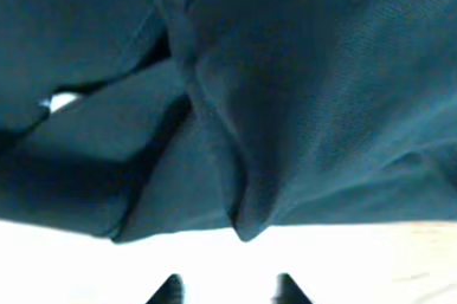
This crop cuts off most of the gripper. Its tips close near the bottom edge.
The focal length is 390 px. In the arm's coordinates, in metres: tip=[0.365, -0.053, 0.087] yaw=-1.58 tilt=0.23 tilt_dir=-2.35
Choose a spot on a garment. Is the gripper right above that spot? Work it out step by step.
Garment: at (317, 73)
Where the gripper would land: (190, 124)
Gap right in the image ~ 0.033 m
Gap up in the image ~ 0.041 m
Image right, in the arm's axes = (cos(yaw), sin(yaw)) = (cos(-1.58), sin(-1.58)) = (-0.009, -1.000)
Image up, in the arm's axes = (-sin(yaw), cos(yaw)) = (1.000, -0.009)
Move = gap right * image right + gap up * image up = 0.033 * (-0.009, -1.000) + 0.041 * (1.000, -0.009) = (0.041, -0.033) m
New position = tip + move = (0.365, -0.053) + (0.041, -0.033) = (0.406, -0.086) m
Distance to move = sqrt(0.041**2 + (-0.033)**2) = 0.053 m
Lined up (within 0.02 m)? 0.053 >= 0.02, so no
